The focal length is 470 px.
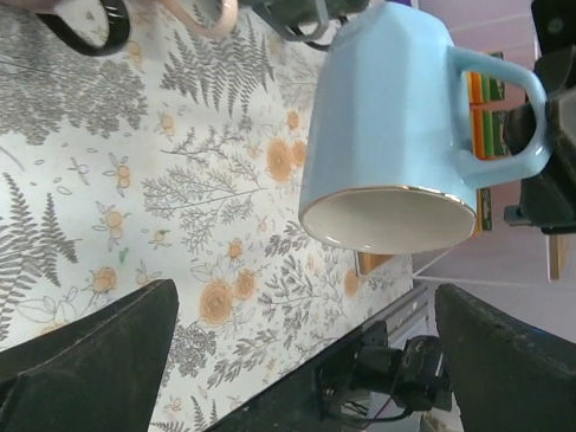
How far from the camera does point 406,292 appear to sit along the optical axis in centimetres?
80.5

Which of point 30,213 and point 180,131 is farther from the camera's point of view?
point 180,131

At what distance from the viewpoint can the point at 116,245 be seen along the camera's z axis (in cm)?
34.5

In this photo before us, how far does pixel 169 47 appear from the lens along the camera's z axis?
1.284 ft

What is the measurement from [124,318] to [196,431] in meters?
0.338

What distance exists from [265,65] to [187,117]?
13.1 centimetres

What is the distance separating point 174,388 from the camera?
0.383m

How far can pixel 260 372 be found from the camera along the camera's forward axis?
0.474 m

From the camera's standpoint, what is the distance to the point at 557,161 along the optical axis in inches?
7.20

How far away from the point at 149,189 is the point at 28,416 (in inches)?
12.26

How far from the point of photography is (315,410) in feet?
1.827

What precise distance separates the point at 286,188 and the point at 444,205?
1.075 ft

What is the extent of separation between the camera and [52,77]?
0.311 metres

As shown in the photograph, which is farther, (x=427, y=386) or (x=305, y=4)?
(x=427, y=386)

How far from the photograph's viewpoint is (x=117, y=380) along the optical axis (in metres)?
0.103

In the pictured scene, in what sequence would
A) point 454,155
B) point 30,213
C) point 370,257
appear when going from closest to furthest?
point 454,155 → point 30,213 → point 370,257

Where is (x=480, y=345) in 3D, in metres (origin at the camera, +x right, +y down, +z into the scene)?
(0.045, 0.030, 0.105)

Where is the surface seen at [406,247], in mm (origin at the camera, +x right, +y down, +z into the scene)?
(60, 16, 234)

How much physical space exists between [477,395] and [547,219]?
0.146 metres

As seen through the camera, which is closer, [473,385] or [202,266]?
[473,385]

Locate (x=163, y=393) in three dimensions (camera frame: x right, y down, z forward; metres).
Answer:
(-0.100, 0.144, 0.373)

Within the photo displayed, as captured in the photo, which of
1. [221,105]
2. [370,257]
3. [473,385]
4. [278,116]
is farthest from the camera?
[370,257]

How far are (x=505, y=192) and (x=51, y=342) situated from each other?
73.7cm
